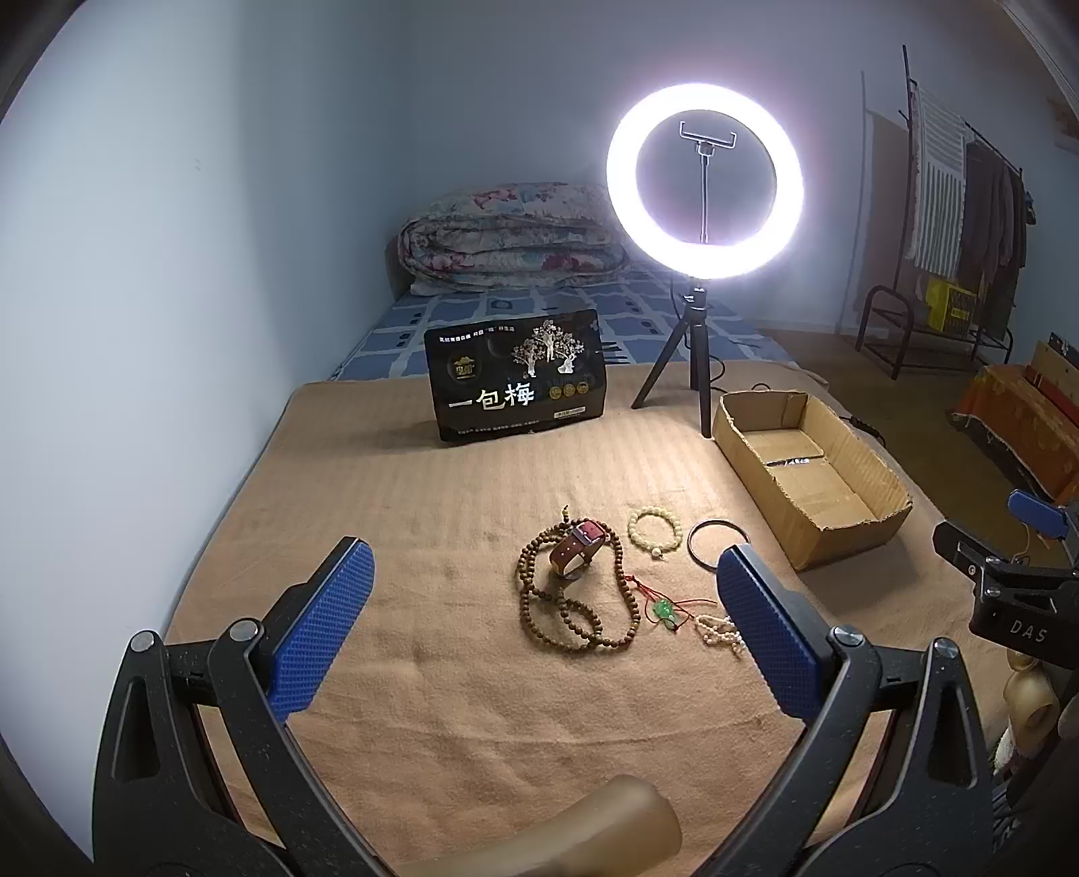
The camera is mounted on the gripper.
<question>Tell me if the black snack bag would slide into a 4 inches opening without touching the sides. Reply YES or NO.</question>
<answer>NO.</answer>
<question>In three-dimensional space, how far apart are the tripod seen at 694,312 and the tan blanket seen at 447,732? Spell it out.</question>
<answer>Twenty-two inches.</answer>
